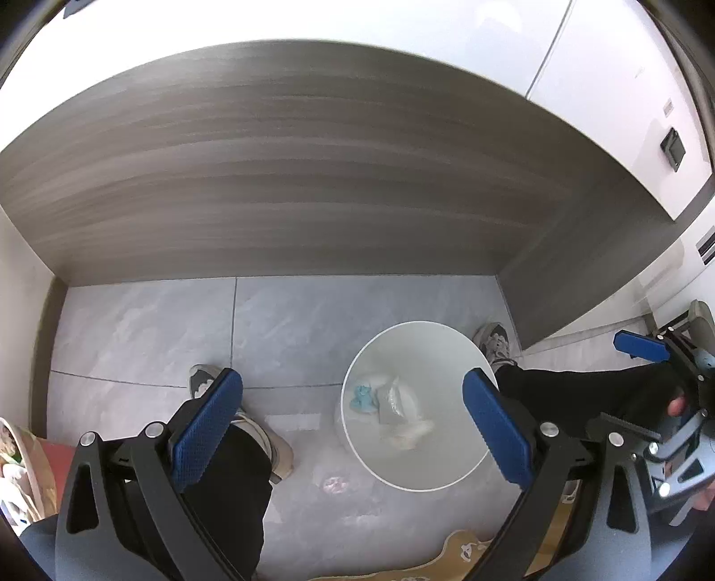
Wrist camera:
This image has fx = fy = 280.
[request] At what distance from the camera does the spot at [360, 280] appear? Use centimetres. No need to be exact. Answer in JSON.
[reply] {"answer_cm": 74}
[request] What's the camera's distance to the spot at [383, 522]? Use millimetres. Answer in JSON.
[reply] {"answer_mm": 452}
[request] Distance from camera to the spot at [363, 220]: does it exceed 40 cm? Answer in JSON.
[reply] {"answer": true}
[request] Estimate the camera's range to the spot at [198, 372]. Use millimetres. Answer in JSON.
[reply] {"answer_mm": 491}
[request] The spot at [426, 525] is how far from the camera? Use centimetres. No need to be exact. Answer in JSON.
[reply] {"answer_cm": 45}
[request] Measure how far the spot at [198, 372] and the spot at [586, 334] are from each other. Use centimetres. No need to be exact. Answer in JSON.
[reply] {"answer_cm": 130}
